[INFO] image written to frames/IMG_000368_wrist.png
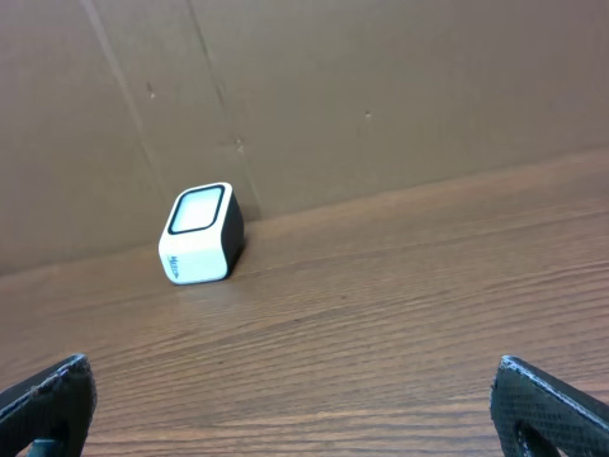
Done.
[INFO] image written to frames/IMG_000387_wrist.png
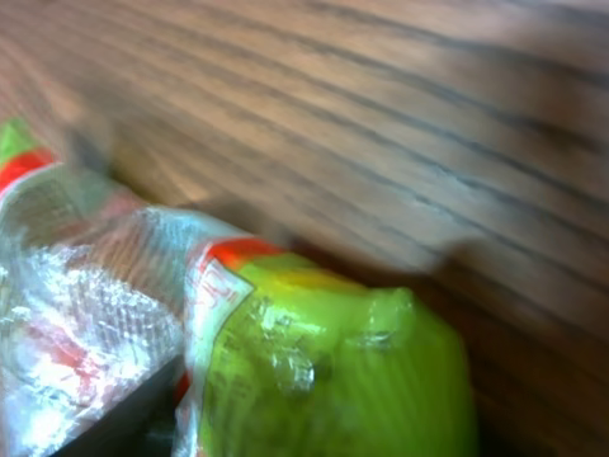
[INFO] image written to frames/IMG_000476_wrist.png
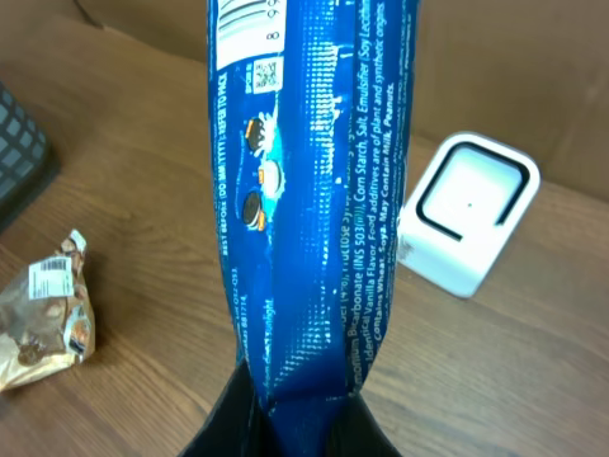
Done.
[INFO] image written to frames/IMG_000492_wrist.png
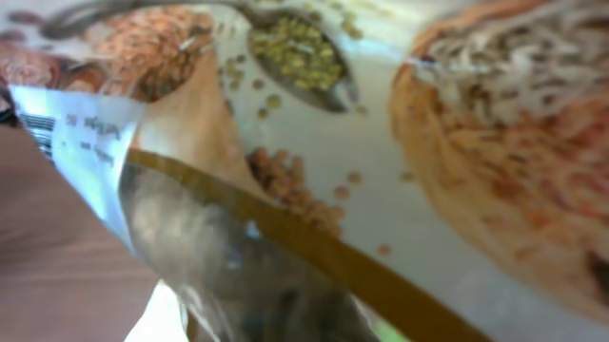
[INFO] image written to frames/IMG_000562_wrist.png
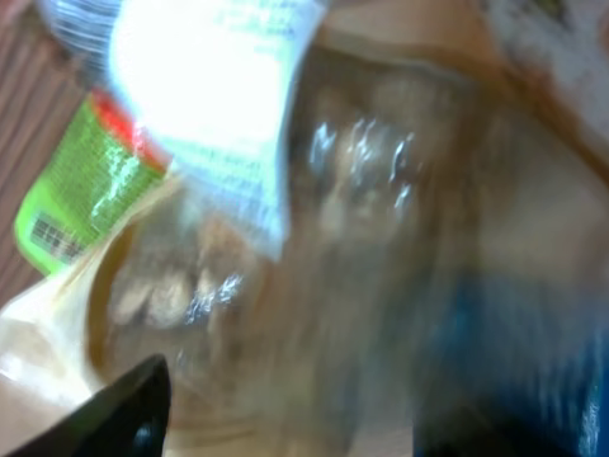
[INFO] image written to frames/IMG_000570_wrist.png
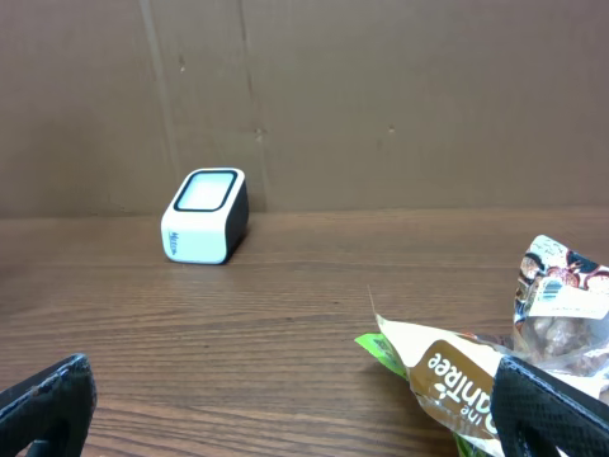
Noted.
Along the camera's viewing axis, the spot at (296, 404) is 31.7 centimetres out.
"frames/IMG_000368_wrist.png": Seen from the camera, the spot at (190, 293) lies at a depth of 51.1 centimetres.
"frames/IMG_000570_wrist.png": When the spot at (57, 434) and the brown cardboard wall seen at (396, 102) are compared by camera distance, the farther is the brown cardboard wall seen at (396, 102).
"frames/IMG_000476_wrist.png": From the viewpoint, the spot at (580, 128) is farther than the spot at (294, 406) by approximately 30.9 centimetres.
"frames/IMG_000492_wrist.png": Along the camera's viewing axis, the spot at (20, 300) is 35.9 centimetres out.
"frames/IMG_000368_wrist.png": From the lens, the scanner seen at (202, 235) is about 50.5 centimetres away.
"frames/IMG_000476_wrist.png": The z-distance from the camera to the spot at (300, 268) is 6.7 centimetres.
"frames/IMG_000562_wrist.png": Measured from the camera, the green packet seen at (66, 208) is 14.5 centimetres away.
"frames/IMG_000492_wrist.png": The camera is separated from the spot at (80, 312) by 36.1 centimetres.
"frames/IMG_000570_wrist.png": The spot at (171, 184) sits 67.0 centimetres from the camera.
